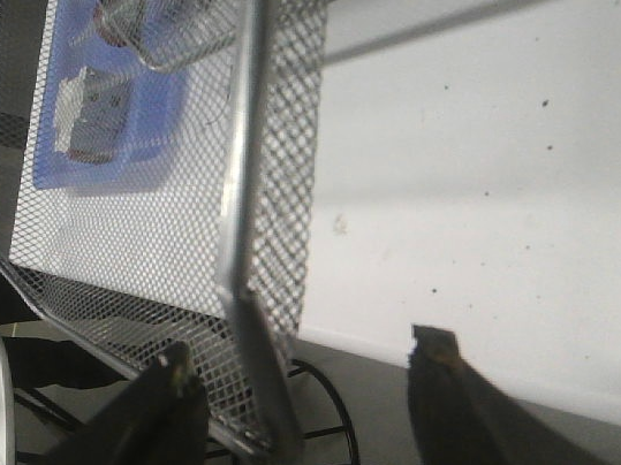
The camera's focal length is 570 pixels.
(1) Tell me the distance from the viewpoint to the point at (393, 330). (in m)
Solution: 0.217 m.
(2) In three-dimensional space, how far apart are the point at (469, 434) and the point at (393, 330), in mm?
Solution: 136 mm.
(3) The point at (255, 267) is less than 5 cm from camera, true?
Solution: No.
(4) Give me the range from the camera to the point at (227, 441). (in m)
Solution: 0.139 m.
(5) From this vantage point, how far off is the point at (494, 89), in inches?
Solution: 7.8 in.
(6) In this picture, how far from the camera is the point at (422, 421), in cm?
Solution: 10.5 cm.
